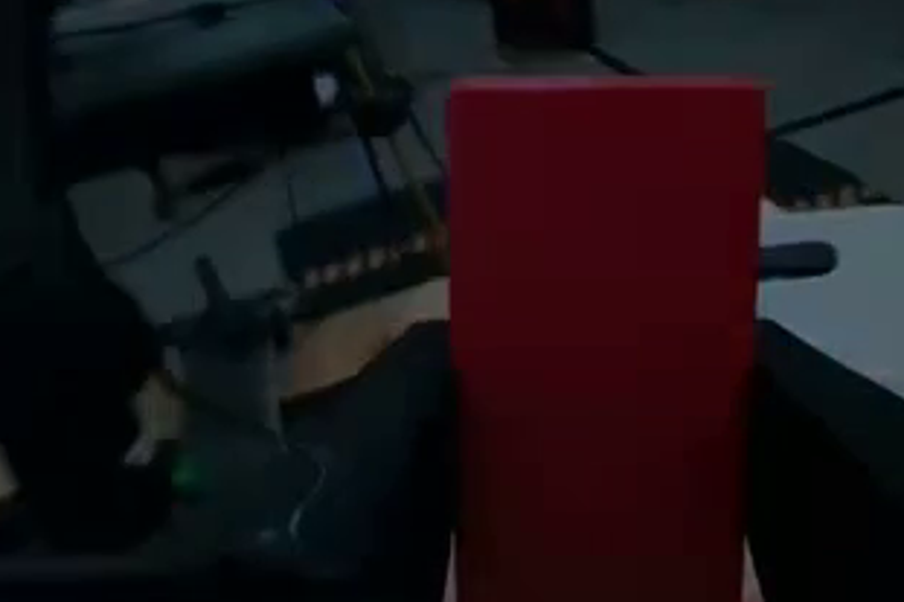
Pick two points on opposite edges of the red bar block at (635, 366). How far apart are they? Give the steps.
True span ≈ 2.9 cm
Endpoints: (454, 366), (751, 366)
Apparent span = 751 - 454 = 297 px
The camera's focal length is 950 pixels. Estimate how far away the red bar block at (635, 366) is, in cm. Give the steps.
Depth = focal length × true span / apparent span = 950 × 2.9 / 297 = 9.3 cm
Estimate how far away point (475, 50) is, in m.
3.855
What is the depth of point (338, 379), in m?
0.507
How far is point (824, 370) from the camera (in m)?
0.090
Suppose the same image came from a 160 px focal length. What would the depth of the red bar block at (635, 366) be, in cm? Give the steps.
Depth = focal length × true span / apparent span = 160 × 2.9 / 297 = 1.6 cm
